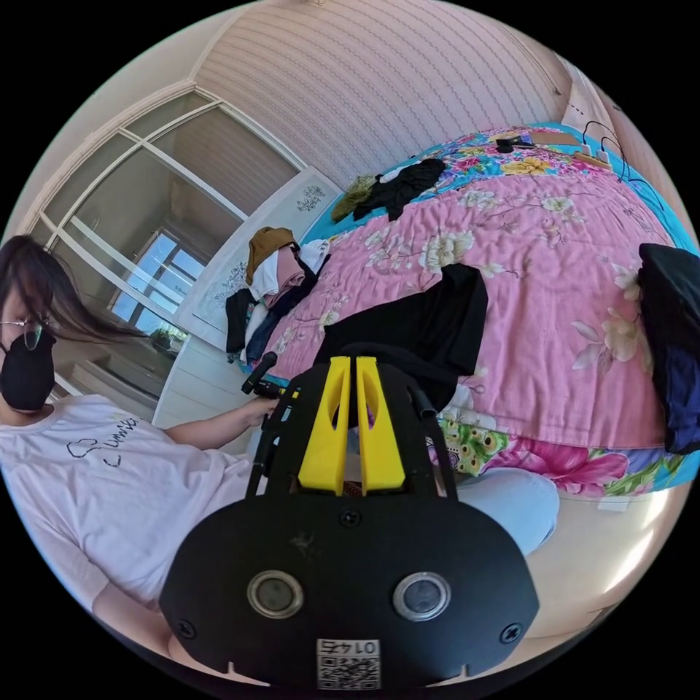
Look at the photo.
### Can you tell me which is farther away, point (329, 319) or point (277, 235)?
point (277, 235)

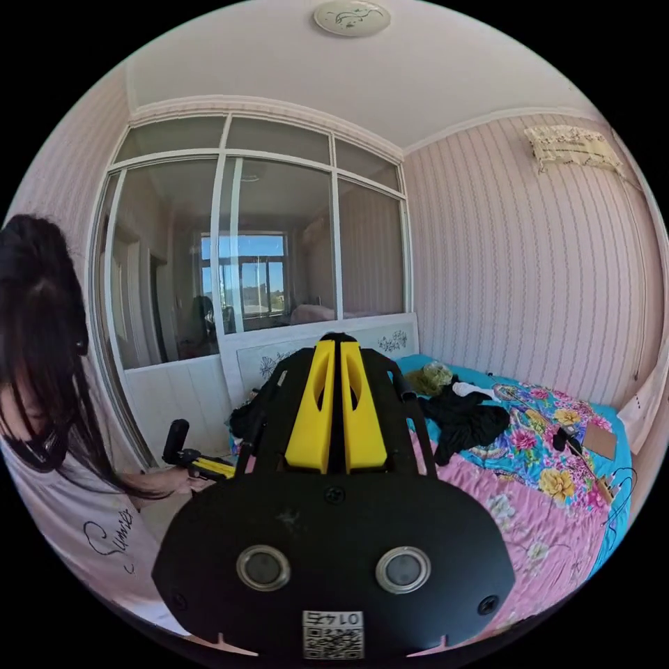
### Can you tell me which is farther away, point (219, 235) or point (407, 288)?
point (407, 288)

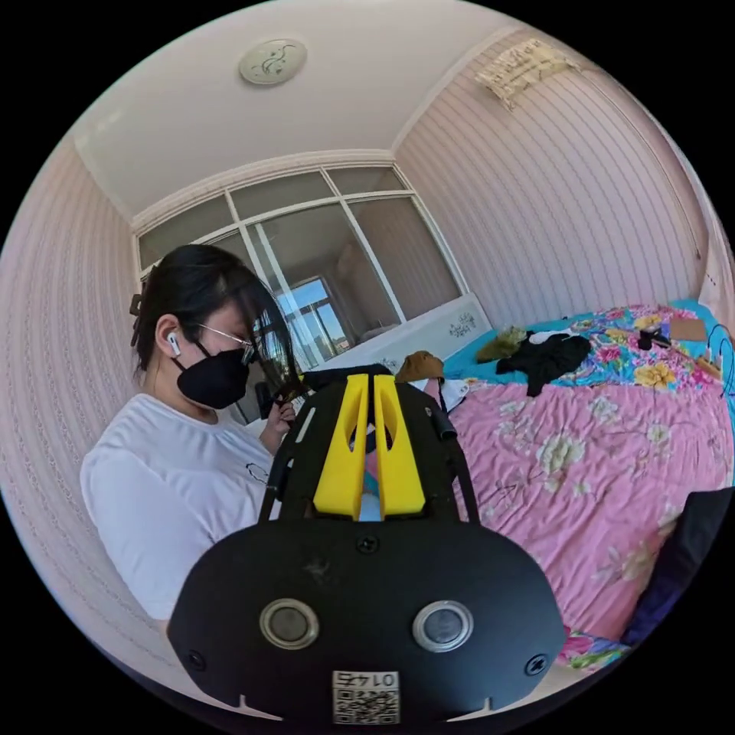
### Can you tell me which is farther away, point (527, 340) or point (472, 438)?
point (527, 340)

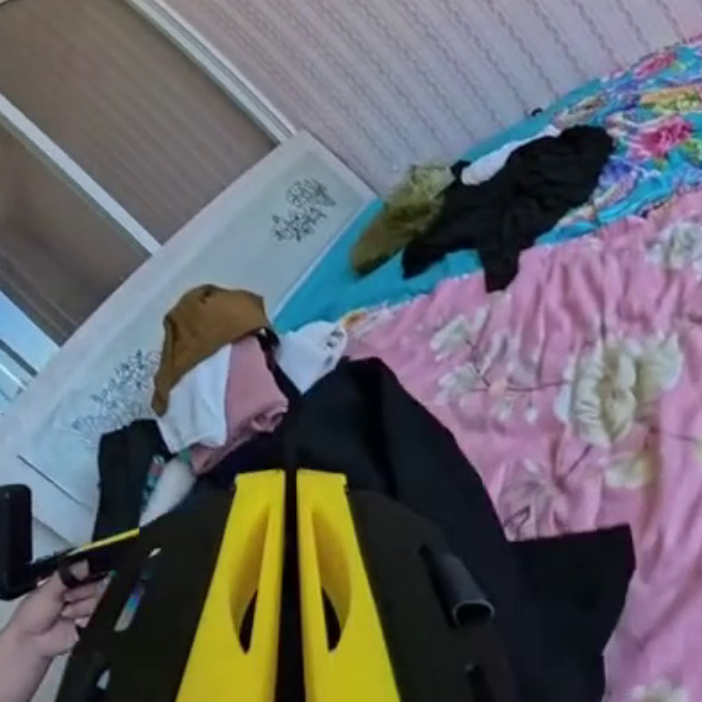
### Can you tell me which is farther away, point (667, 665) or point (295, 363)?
point (295, 363)

